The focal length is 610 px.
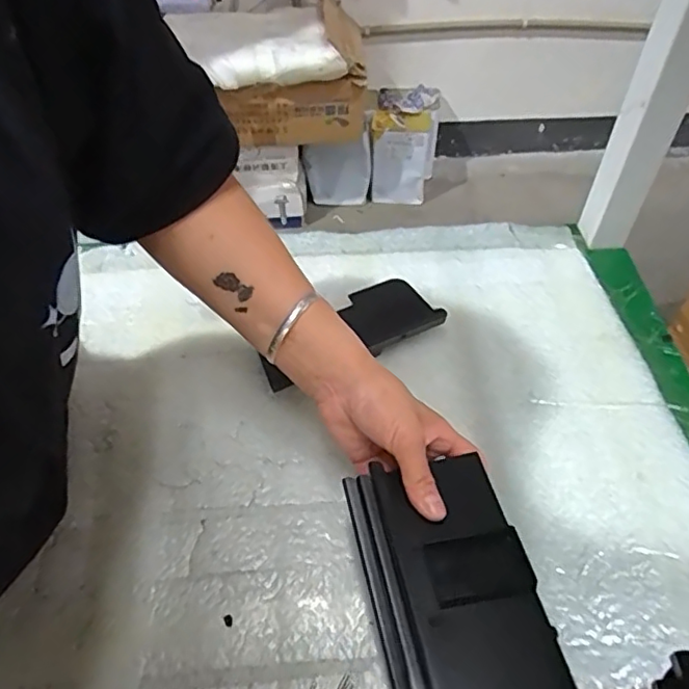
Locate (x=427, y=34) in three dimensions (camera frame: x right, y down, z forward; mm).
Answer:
(235, -873, 1725)

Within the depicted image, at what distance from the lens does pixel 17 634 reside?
1.354 feet

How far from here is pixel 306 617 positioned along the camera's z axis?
412 mm

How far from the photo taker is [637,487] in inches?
18.56

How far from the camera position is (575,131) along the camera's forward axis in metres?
1.959

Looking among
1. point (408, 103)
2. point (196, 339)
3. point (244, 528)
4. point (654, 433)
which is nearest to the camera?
point (244, 528)

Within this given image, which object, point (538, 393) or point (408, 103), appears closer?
point (538, 393)

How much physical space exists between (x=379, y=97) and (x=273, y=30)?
39.0 centimetres

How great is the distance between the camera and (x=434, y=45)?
5.692 ft

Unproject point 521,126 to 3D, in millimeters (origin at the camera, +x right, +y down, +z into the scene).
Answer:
(565, -698, 1950)

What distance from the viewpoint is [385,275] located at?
616 mm

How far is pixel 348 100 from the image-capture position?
1527 mm

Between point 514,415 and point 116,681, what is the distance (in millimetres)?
349

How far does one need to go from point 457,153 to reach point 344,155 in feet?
1.272

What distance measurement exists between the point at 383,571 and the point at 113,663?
18.9 centimetres

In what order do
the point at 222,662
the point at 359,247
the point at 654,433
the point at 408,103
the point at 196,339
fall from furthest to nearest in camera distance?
1. the point at 408,103
2. the point at 359,247
3. the point at 196,339
4. the point at 654,433
5. the point at 222,662

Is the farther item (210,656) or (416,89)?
(416,89)

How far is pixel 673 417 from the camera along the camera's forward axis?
1.681 feet

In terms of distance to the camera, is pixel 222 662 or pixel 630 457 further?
pixel 630 457

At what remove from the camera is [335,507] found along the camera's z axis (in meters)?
0.463

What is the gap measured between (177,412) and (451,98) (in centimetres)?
161.5

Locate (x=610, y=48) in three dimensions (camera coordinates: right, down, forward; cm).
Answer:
(76.1, -84.7, 174.0)

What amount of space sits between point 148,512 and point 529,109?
181.3 centimetres
